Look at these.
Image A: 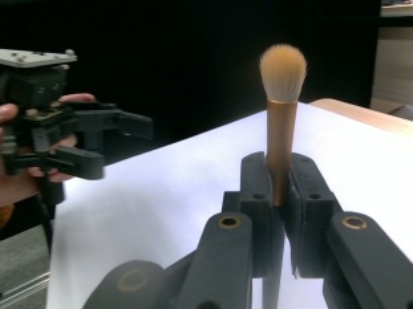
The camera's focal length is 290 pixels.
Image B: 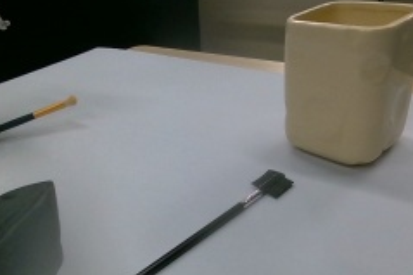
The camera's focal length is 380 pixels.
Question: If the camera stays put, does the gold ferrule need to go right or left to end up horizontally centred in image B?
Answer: right

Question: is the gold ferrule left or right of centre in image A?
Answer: right

